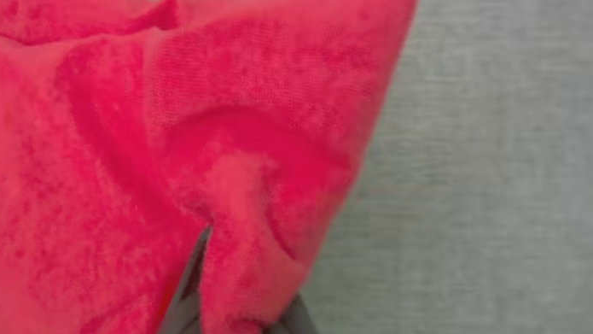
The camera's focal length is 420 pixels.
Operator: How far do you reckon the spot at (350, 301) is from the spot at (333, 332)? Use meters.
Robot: 0.012 m
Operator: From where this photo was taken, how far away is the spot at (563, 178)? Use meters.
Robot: 0.136 m
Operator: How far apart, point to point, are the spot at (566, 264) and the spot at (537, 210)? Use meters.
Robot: 0.018 m
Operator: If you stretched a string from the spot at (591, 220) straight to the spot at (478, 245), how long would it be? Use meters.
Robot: 0.034 m
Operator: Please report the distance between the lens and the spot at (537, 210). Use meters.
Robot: 0.135 m
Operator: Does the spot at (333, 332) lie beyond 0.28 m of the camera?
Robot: No
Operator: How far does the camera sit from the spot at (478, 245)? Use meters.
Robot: 0.133 m
